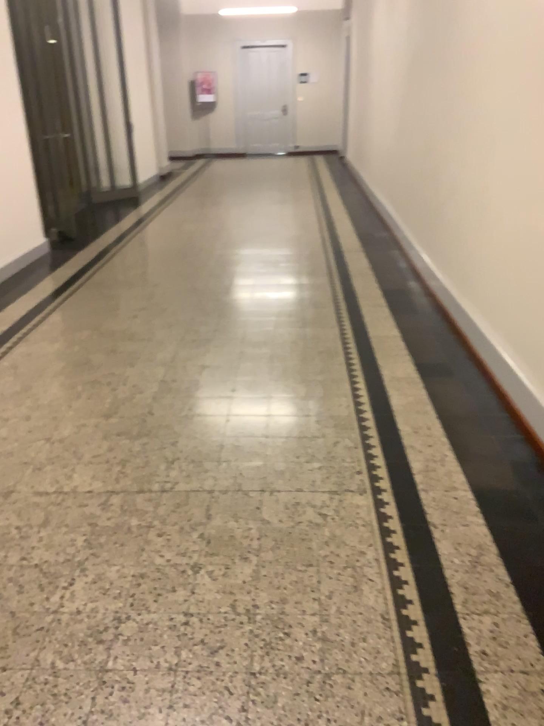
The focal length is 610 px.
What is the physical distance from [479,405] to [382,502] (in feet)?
3.08

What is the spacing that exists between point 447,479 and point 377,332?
5.24 ft

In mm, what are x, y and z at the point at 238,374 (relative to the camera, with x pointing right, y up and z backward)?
(-180, -106, -3328)

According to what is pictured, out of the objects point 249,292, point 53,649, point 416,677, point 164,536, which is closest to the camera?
point 416,677

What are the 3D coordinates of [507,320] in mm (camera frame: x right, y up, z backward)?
(1250, 183, -3207)

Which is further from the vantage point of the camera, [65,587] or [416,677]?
[65,587]

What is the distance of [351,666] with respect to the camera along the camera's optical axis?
5.37ft

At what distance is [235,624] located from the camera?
1.77 meters

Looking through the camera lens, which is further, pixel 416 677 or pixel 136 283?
pixel 136 283

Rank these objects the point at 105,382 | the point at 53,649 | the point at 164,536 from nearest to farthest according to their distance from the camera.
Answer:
the point at 53,649 → the point at 164,536 → the point at 105,382

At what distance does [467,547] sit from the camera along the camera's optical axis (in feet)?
6.71

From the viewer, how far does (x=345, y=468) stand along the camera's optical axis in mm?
2492

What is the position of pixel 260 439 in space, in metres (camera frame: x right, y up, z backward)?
(-0.05, -0.38, -2.70)

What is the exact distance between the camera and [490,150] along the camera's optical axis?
3.58 meters

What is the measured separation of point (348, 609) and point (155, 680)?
1.92 feet

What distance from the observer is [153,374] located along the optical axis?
3355mm

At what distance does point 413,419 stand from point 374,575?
3.42 ft

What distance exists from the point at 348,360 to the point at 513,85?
67.4 inches

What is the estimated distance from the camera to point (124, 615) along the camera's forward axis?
181cm

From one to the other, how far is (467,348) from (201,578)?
2260mm

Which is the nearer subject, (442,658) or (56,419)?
(442,658)

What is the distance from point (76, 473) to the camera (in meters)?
2.48

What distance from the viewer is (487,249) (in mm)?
3580
